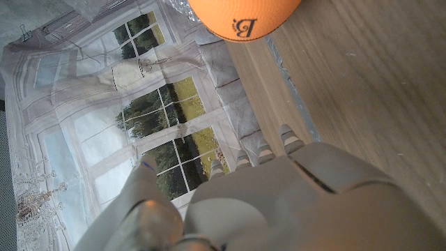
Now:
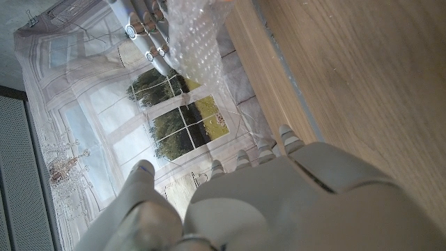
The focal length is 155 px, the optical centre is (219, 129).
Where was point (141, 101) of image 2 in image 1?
[131, 131]
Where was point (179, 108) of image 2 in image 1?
[173, 141]
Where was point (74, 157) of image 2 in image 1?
[48, 191]
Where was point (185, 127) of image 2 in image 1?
[178, 164]
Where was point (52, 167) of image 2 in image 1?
[21, 201]
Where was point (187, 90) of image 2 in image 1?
[184, 121]
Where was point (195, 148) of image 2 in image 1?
[189, 190]
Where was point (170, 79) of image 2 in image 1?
[166, 107]
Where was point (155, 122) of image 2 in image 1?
[145, 156]
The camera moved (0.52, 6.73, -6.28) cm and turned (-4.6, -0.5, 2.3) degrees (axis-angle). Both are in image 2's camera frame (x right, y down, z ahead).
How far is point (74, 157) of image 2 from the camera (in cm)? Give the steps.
Match in image 1: (48, 191)
Lens distortion: small, but non-square pixels can throw off triangulation
Depth ≈ 57.2 cm
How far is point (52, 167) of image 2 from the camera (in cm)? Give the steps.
Match in image 1: (21, 201)
Lens distortion: small, but non-square pixels can throw off triangulation
Depth ≈ 59.0 cm
